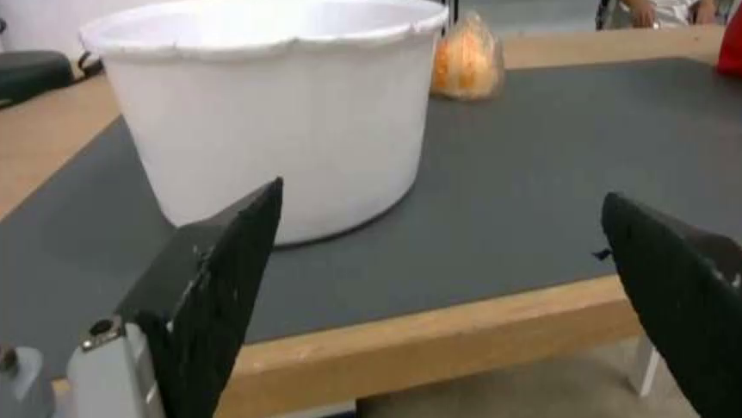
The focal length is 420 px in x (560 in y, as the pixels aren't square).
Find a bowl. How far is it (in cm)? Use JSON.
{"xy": [270, 102], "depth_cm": 22.1}
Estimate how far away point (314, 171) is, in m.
0.245
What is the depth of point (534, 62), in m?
0.655
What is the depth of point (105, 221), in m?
0.272
